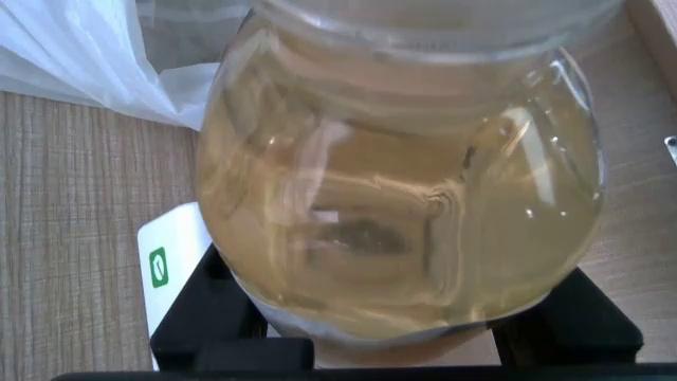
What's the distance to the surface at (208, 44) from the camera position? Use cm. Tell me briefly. From the lens, the surface at (208, 44) is about 26.5 centimeters away.
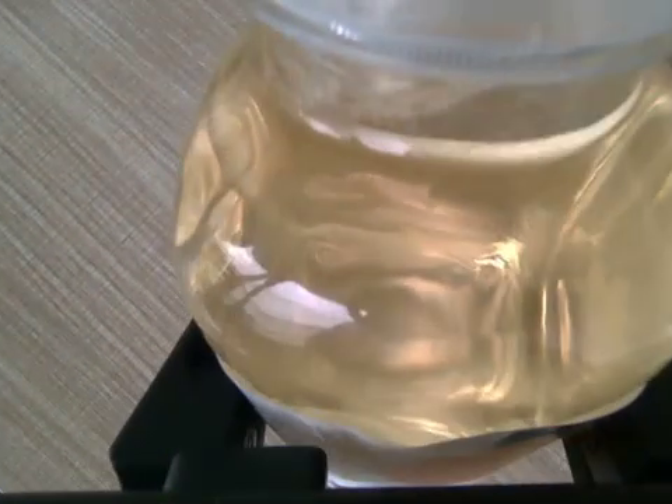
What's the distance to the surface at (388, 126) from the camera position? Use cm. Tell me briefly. From the lens, the surface at (388, 126) is about 19.1 centimeters away.
